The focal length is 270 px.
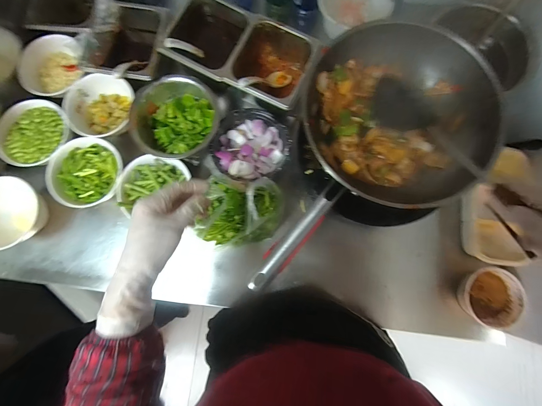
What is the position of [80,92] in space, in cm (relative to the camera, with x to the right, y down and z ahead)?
(-42.0, -24.3, 59.0)

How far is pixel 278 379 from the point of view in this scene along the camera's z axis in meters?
0.247

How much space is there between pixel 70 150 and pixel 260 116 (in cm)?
40.4

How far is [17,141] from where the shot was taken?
55.5 centimetres

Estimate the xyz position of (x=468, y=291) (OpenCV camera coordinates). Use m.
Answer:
(0.391, 0.175, 0.531)

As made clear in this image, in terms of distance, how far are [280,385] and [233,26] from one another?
65.3cm

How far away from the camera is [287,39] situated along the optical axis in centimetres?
58.2

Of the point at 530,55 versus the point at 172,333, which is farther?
the point at 172,333

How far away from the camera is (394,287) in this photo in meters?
1.006

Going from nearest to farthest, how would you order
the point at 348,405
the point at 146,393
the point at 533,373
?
the point at 348,405 < the point at 146,393 < the point at 533,373

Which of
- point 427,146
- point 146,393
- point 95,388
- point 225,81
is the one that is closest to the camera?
point 95,388

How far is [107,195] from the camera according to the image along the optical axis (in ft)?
1.756

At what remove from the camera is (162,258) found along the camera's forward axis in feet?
1.000

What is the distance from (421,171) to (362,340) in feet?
1.064

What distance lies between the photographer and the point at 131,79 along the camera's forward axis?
1.868 ft

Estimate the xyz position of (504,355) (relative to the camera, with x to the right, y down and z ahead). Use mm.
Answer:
(1196, 780, 1375)

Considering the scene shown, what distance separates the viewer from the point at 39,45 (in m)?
0.590

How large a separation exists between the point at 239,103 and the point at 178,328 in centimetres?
119.0

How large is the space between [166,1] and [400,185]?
778mm

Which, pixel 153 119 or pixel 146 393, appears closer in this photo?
pixel 146 393

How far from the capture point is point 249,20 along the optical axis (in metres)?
0.570

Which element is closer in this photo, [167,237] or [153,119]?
[167,237]

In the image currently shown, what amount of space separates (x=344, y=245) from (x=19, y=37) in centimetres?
86.0
